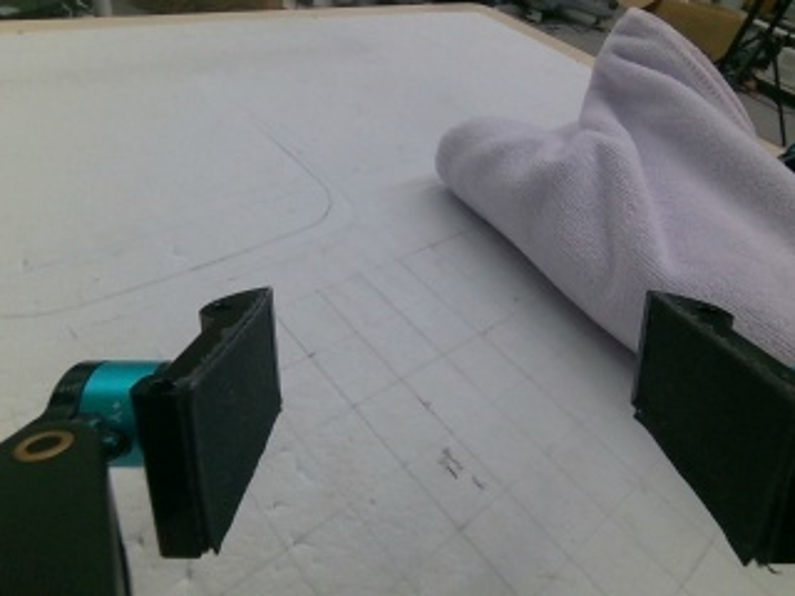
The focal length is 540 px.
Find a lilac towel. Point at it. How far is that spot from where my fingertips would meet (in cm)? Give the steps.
Where the fingertips would meet: at (451, 333), depth ~ 11.4 cm
Lilac towel: at (644, 199), depth ~ 19.4 cm
Ahead = object depth - fingertip depth = 19.4 - 11.4 = 8.0 cm
Right of the fingertips ~ 7.7 cm
Down from the fingertips ~ -4.3 cm
Straight-line distance = sqrt(ahead**2 + right**2 + down**2) = sqrt(8.0**2 + 7.7**2 + (-4.3)**2) = 11.9 cm
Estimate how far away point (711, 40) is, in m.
2.398
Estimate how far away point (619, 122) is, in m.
0.222
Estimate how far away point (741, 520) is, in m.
0.074
